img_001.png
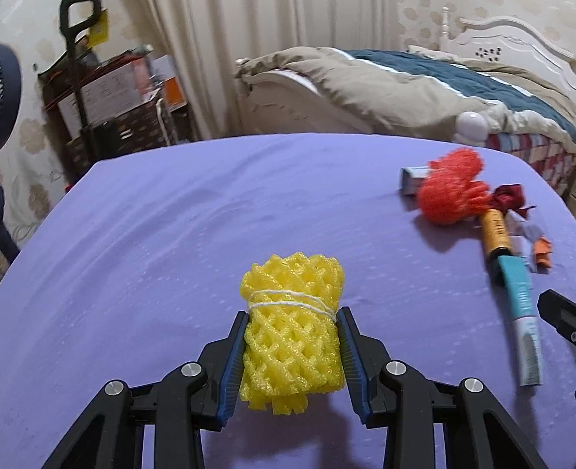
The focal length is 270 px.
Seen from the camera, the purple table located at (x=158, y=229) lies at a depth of nine inches.
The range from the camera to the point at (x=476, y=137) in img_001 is thirteen inches.
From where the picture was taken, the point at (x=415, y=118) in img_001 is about sixteen inches away.
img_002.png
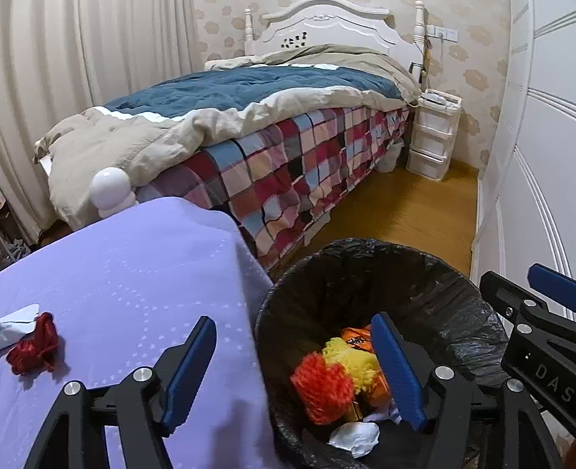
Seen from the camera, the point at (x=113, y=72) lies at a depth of fifty-three inches.
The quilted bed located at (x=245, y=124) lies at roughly nineteen inches from the camera.
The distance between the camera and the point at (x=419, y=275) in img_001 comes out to seven inches.
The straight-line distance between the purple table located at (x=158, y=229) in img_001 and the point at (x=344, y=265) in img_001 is seven inches.
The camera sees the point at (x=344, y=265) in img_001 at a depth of seven inches.
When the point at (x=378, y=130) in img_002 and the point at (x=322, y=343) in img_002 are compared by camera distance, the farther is the point at (x=378, y=130) in img_002.
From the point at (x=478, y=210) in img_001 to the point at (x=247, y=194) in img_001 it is nine inches.
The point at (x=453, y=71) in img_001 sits thirty-six inches from the camera.
